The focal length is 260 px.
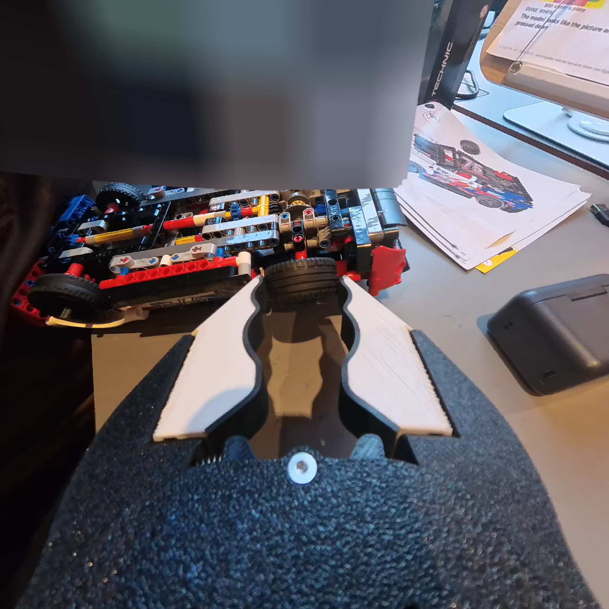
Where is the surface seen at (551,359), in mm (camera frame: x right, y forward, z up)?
(147, 153, -33)

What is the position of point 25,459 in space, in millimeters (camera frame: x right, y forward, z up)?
(-210, 193, -117)

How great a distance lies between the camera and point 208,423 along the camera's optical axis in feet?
0.209

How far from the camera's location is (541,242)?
255 mm

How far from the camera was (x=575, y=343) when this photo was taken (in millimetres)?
143

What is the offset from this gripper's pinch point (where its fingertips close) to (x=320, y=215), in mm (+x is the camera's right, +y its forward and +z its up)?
(12, 30, 49)

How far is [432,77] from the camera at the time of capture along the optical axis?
0.367m

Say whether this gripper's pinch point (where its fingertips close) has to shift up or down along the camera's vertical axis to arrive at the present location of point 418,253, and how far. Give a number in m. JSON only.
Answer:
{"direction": "up", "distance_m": 0.036}

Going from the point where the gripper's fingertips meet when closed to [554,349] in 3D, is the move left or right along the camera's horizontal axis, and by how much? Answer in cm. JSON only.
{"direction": "right", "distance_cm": 14.7}

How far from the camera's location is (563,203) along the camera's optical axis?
28.0cm

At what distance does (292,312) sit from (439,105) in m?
0.388

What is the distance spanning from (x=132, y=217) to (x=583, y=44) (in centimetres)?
51.6

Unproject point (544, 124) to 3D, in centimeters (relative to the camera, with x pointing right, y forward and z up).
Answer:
(37.0, 39.4, 27.8)

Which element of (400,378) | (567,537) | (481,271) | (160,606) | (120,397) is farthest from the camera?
(481,271)

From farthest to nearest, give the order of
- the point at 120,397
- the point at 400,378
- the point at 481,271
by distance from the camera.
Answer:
the point at 481,271 > the point at 120,397 > the point at 400,378

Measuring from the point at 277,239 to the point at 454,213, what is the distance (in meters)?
0.217

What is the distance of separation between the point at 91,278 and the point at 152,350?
0.070m

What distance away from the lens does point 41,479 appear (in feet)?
0.689

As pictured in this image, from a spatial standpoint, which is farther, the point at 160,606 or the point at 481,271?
the point at 481,271

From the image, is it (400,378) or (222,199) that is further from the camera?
(222,199)

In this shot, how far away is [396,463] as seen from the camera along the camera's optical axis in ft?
0.172

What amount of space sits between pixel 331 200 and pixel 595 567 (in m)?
0.240

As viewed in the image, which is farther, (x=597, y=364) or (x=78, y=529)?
(x=597, y=364)

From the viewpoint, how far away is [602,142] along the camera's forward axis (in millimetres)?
358

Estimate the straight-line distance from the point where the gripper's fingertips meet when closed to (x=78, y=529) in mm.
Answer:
126

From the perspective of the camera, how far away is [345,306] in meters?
0.109

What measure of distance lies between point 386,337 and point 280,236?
0.113 meters
